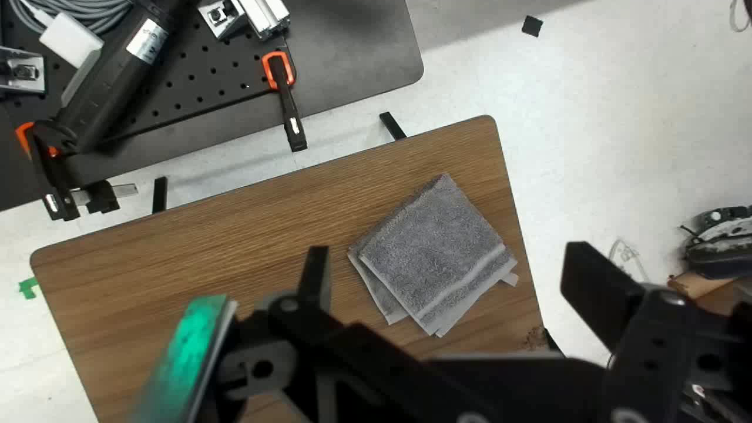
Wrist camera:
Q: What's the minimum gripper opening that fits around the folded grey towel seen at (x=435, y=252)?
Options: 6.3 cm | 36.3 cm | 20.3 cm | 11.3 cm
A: 20.3 cm
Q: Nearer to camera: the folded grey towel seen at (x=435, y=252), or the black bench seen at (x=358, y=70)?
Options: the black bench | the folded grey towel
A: the black bench
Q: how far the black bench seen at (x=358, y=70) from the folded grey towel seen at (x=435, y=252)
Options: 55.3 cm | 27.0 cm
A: 27.0 cm
